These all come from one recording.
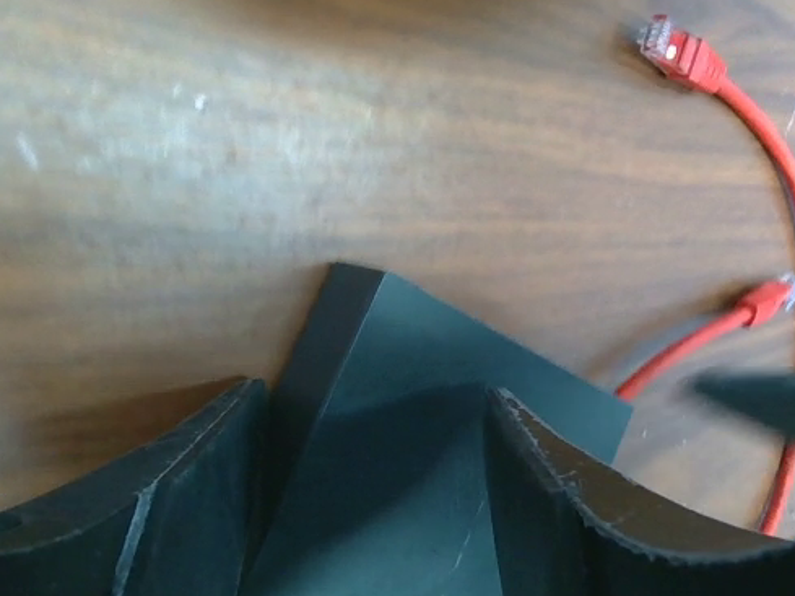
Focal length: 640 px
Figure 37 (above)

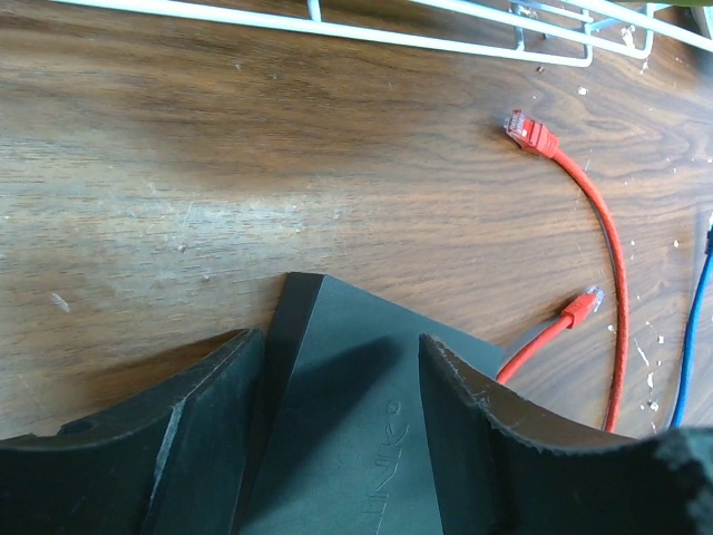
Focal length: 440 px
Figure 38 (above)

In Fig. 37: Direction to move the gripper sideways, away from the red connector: left.
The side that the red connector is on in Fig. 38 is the right.
